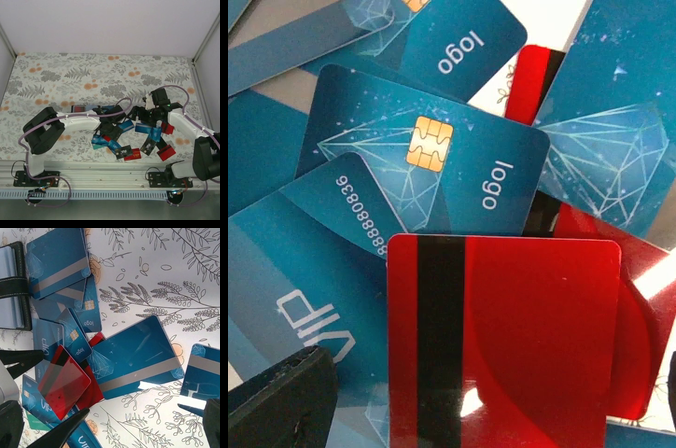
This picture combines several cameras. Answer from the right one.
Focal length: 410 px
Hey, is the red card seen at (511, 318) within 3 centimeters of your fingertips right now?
yes
